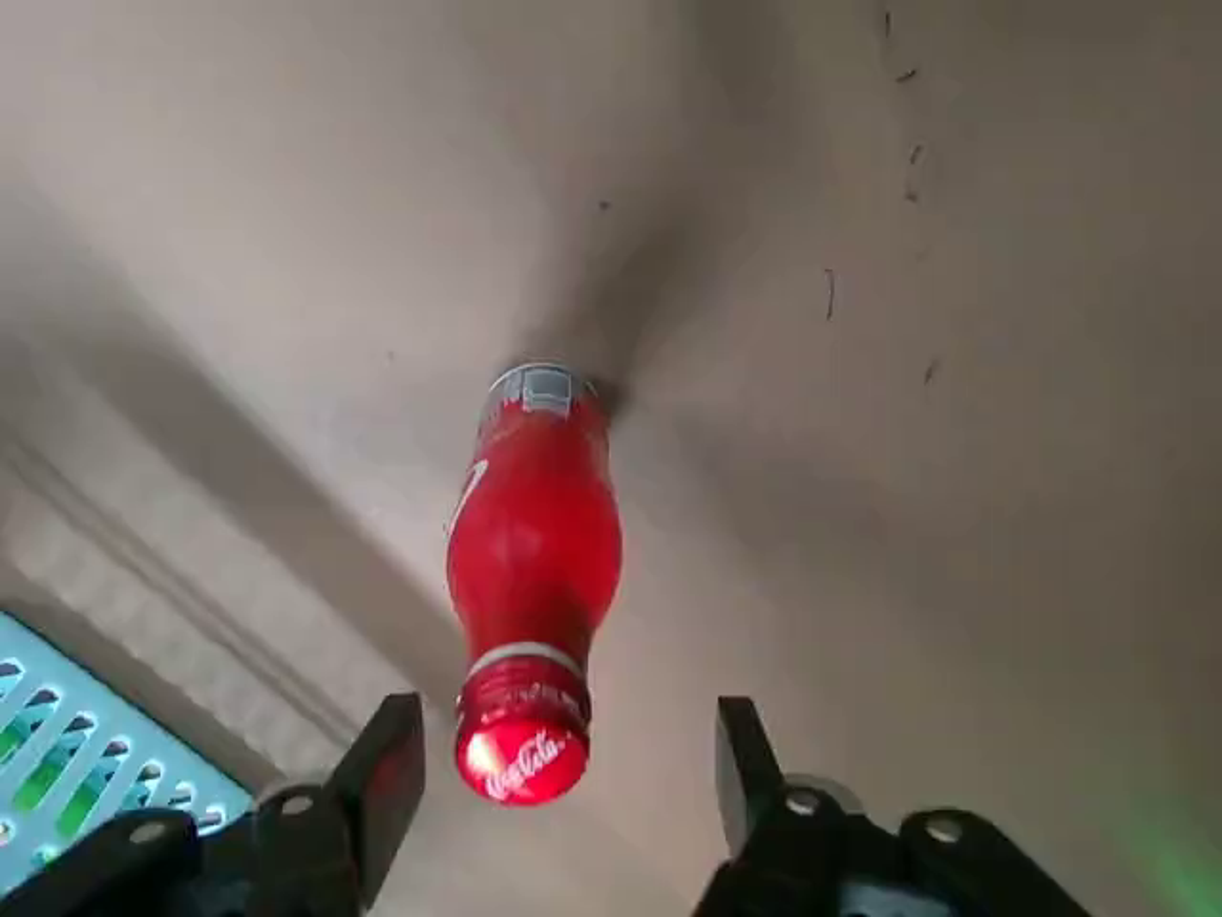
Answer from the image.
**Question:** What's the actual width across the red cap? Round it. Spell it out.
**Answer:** Three centimetres.

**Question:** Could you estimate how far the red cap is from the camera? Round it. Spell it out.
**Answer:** Fifteen centimetres.

